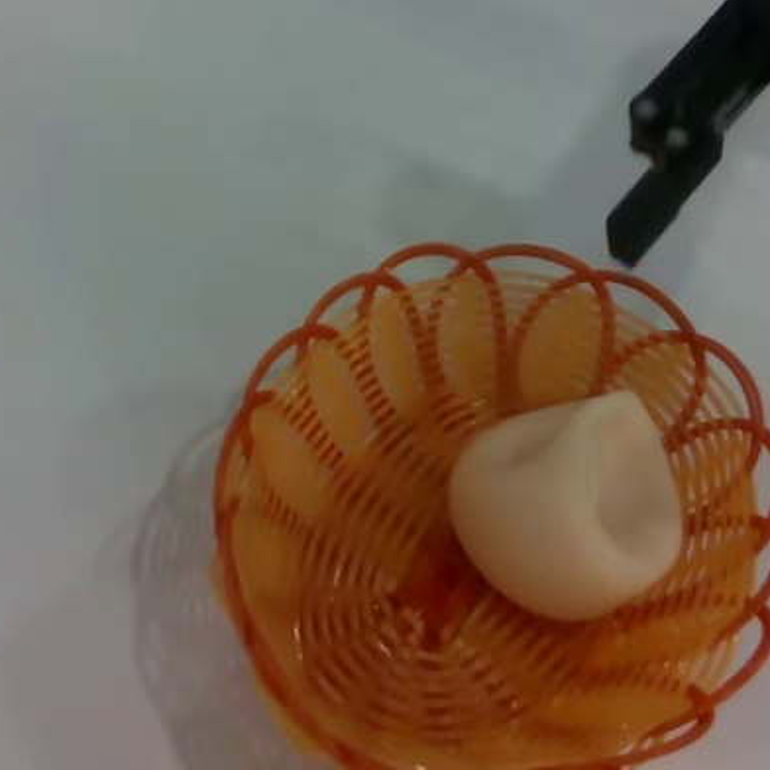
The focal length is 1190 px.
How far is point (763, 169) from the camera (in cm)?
51.0
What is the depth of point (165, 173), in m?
0.430
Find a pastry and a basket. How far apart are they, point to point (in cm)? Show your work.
Pastry: at (568, 505), depth: about 30.6 cm
Basket: at (327, 545), depth: about 32.1 cm
Offset in the image plane: about 6.2 cm
Depth offset = 32.1 - 30.6 = 1.5 cm
Distance = sqrt(offset in the image plane^2 + depth offset^2) = sqrt(6.2^2 + 1.5^2) = 6.4 cm
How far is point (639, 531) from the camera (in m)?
0.315
